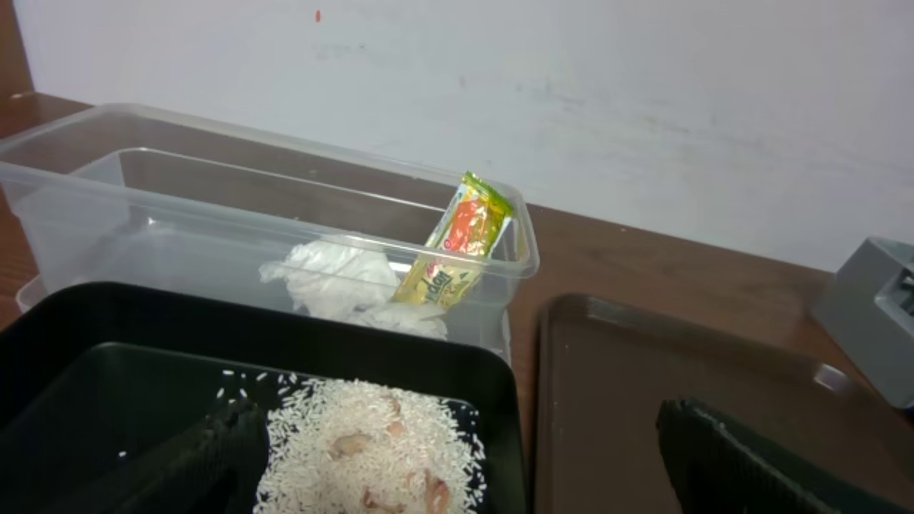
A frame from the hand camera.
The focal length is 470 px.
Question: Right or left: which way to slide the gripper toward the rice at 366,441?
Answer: Left.

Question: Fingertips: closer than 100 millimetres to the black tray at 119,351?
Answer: No.

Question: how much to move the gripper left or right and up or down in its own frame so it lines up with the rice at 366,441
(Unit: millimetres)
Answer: 52 millimetres left, 133 millimetres down.

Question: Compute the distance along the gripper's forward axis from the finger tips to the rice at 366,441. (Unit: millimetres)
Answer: 115 millimetres.

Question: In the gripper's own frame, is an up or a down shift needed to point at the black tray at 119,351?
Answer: Down.

